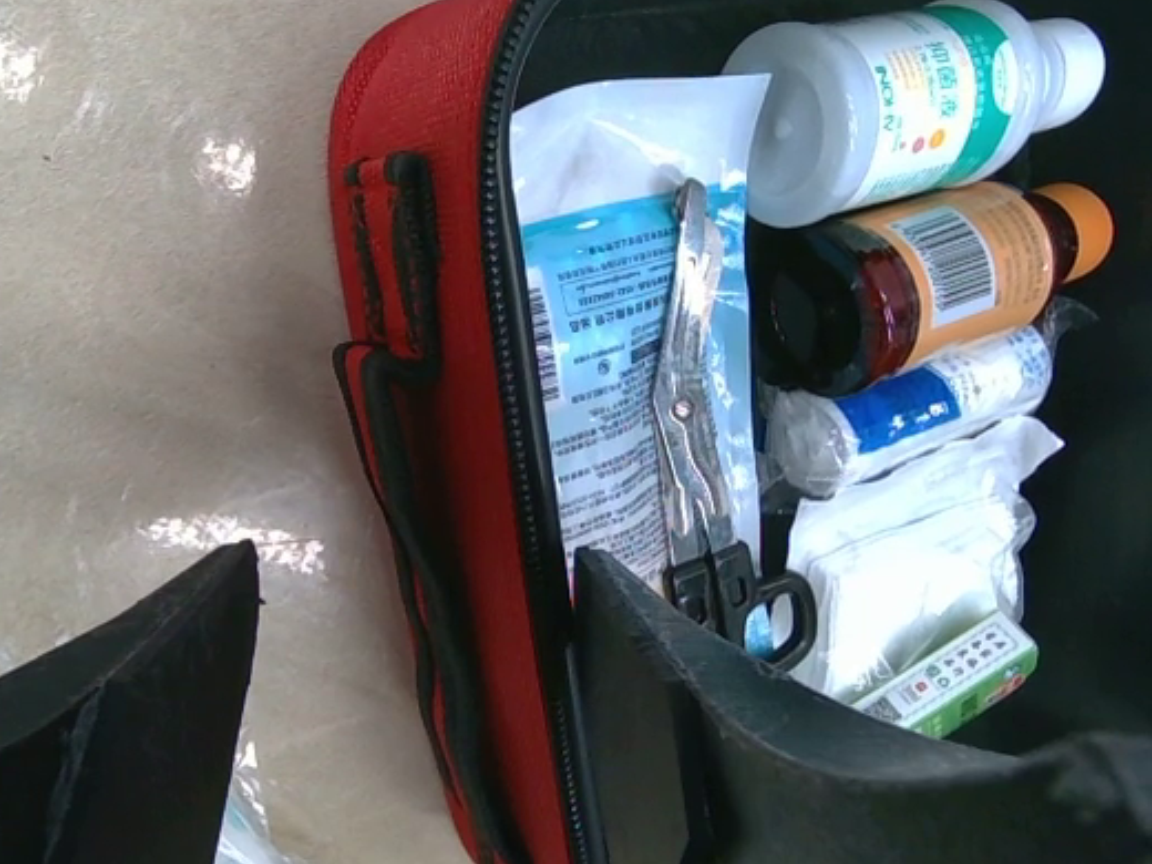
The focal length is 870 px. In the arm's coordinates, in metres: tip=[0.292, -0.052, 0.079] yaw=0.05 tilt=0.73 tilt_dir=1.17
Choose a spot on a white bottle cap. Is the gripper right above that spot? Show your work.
White bottle cap: at (1073, 47)
Where the gripper would land: (376, 525)
Offset right in the image: about 0.185 m
Offset up in the image: about 0.105 m
Image right, in the arm's axes = (cos(yaw), sin(yaw)) = (cos(0.05), sin(0.05)) = (0.999, 0.050)
Image up, in the arm's axes = (-sin(yaw), cos(yaw)) = (-0.050, 0.999)
Move = offset right * image right + offset up * image up = 0.185 * (0.999, 0.050) + 0.105 * (-0.050, 0.999) = (0.180, 0.114) m
New position = tip + move = (0.292, -0.052) + (0.180, 0.114) = (0.472, 0.062) m
Length of the move = sqrt(0.180^2 + 0.114^2) = 0.213 m
Lined up (within 0.02 m)? 0.213 >= 0.02, so no
